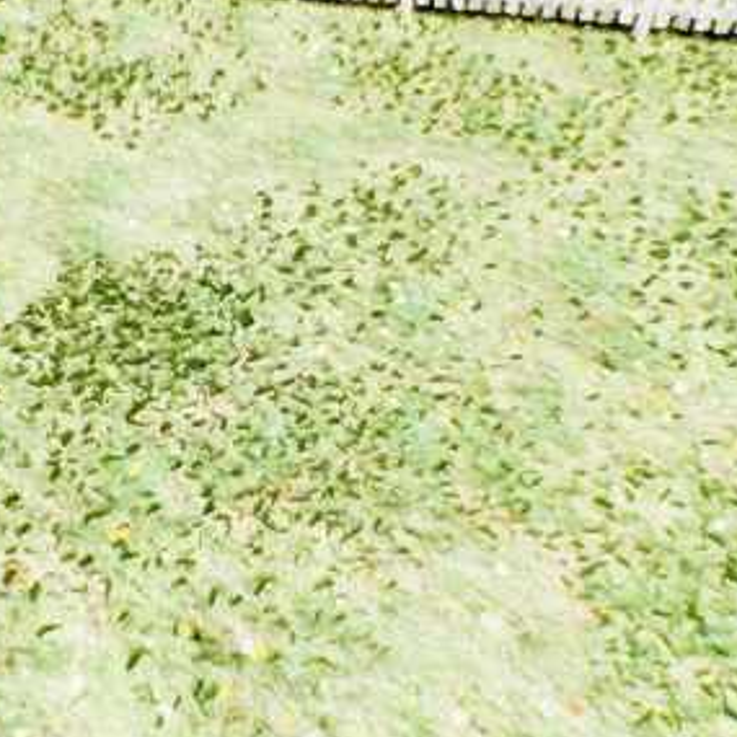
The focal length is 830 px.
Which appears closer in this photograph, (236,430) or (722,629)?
(722,629)

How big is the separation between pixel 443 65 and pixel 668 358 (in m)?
4.43

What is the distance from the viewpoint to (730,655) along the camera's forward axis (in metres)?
4.45

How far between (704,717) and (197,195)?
507cm

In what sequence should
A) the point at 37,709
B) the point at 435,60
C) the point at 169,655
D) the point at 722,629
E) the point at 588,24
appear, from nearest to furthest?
the point at 37,709, the point at 169,655, the point at 722,629, the point at 435,60, the point at 588,24

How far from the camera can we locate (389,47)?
916 cm

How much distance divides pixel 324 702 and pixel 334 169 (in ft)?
15.5

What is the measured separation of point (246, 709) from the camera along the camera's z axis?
392 cm

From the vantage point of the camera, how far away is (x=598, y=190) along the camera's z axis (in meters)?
7.36

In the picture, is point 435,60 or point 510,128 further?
point 435,60

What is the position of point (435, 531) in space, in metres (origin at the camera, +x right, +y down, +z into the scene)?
(0.32, 0.88, 4.68)

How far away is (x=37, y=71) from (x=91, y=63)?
588 millimetres

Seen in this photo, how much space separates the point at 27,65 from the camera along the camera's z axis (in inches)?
328

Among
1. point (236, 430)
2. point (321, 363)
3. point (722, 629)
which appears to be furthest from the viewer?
point (321, 363)

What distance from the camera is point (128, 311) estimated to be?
5757 mm

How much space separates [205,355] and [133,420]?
77 centimetres

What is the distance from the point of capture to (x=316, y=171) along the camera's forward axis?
730 cm

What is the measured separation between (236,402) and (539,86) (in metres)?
5.20

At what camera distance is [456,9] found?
31.4 ft

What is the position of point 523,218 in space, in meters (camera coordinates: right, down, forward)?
(1.18, -1.22, 6.99)

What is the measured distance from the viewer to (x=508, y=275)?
644 centimetres

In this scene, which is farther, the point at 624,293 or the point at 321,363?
the point at 624,293

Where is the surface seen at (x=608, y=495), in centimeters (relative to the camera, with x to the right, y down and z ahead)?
(130, 71, 507)
